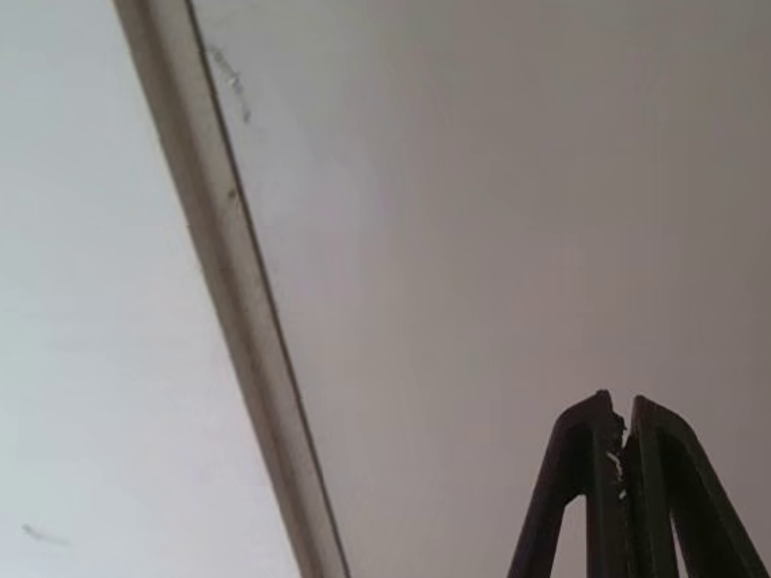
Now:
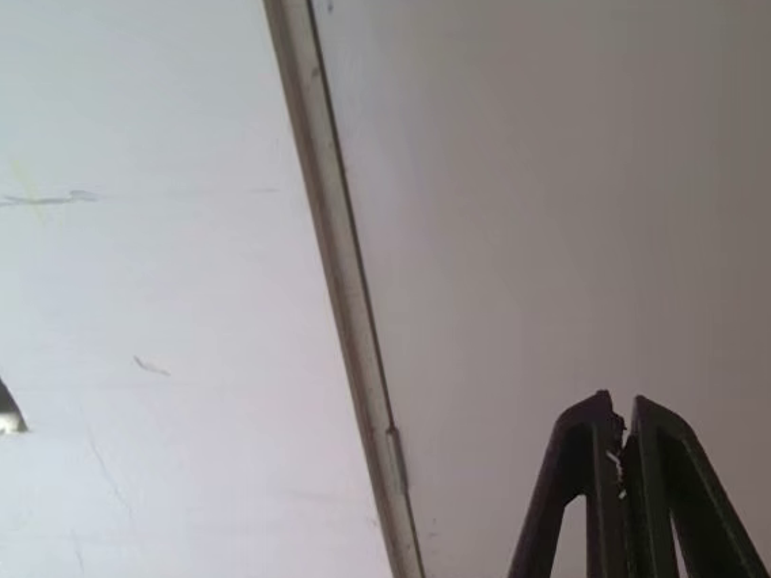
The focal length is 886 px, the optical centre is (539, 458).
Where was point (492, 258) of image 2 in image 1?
[468, 411]
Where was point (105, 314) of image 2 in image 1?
out of view
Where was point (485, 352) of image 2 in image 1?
[462, 513]
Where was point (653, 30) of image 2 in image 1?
[676, 144]
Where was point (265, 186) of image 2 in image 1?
[172, 337]
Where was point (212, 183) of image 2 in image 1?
[104, 334]
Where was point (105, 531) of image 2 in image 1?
out of view
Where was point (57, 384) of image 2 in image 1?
out of view
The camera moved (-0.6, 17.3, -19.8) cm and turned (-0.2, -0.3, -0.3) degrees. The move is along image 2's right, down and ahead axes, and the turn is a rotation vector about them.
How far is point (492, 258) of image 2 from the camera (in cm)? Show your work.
In image 1: (468, 411)
Lens distortion: small
Without the rotation = (468, 411) rotated by (0.2, 0.3, 0.3) degrees = (473, 408)
Disparity in y = 408 - 258 = 150 px
Pixels from centre = 408 - 458 = -50 px
Depth = (focal length * move down - pixels from centre * move ahead) / disparity = (886 * 17.3 - (-50) * (-19.8)) / 150 = (15327.8 - 990) / 150 = 14337.8 / 150 = 95.6 cm
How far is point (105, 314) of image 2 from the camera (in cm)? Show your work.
In image 1: out of view, so can't triangulate
Depth by eye: about 97.5 cm
